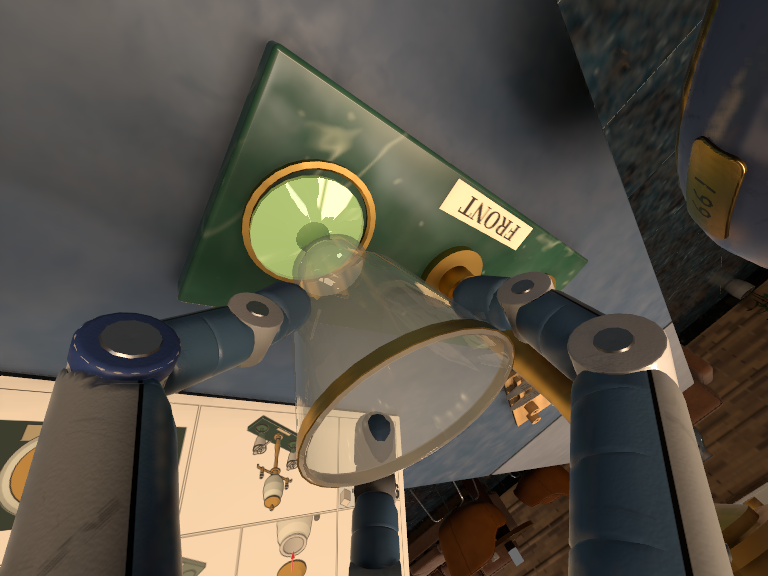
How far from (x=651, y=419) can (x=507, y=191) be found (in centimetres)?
26.5

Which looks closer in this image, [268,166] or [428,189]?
[268,166]

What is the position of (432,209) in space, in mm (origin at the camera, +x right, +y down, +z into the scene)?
(35, -56, 240)

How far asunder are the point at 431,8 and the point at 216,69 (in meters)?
0.118

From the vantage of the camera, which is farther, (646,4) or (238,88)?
(646,4)

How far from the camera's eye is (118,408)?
0.055 metres

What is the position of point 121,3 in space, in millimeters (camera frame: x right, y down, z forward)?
(-105, -114, 134)

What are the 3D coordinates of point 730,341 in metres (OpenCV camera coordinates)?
(4.007, 0.619, 3.869)

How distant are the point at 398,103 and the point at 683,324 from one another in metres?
5.230

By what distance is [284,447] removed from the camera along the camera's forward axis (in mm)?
314

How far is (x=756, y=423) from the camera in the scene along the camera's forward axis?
354.9 cm

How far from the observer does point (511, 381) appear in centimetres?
54.3

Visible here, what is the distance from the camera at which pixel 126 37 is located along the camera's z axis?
14.0cm

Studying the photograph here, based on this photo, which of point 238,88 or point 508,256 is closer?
point 238,88

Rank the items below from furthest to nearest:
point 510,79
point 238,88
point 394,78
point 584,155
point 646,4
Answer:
point 646,4 → point 584,155 → point 510,79 → point 394,78 → point 238,88

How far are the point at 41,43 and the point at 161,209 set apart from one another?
2.98 inches

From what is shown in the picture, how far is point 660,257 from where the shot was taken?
249.3 centimetres

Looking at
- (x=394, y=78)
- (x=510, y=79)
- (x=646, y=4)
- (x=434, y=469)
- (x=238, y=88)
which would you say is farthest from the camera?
(x=646, y=4)

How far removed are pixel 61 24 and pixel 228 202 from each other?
0.086 m

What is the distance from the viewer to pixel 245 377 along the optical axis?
29.1 centimetres

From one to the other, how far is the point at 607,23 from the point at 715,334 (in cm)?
451.0

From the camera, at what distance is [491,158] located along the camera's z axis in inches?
10.24

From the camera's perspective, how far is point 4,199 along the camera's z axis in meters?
0.154
